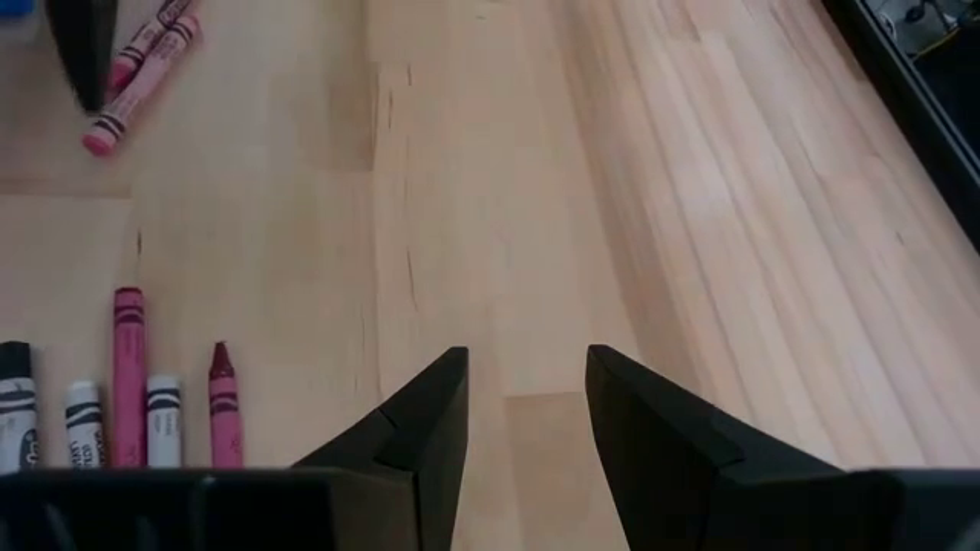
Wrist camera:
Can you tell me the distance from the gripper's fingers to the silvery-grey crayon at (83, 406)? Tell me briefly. Approximately 14.1 centimetres.
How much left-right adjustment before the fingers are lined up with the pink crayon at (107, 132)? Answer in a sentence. My estimate is 15.8 centimetres to the left.
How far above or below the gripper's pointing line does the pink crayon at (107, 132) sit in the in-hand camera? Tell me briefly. Just 4.1 centimetres up.
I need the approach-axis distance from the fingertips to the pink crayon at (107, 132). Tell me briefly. Roughly 10.3 centimetres ahead of the tips.
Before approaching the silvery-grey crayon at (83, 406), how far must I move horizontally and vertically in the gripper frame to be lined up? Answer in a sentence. The gripper should go 13.3 centimetres to the left and 3.4 centimetres down.
